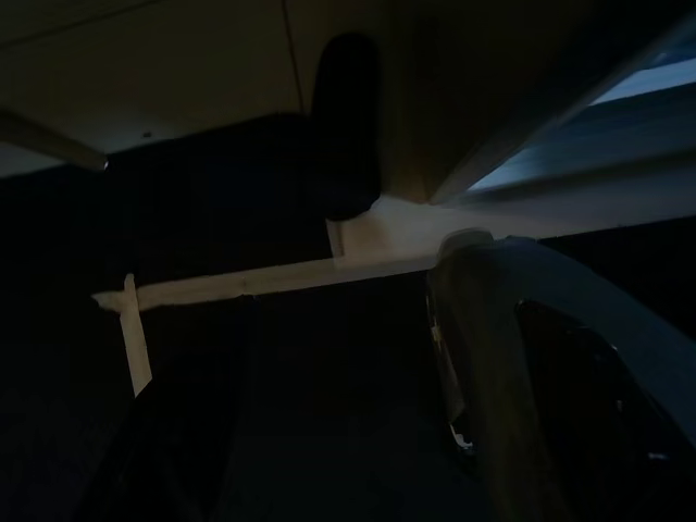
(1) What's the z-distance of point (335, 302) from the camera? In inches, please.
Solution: Depth: 15.2 in.
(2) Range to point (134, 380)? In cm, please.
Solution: I'd say 41.0 cm.
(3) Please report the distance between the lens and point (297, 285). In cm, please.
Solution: 39.1 cm, roughly.
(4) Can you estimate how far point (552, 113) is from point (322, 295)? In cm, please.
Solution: About 28.8 cm.
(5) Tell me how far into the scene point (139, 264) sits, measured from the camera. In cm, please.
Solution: Maybe 40.7 cm.
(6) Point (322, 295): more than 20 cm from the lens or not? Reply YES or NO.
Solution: YES.
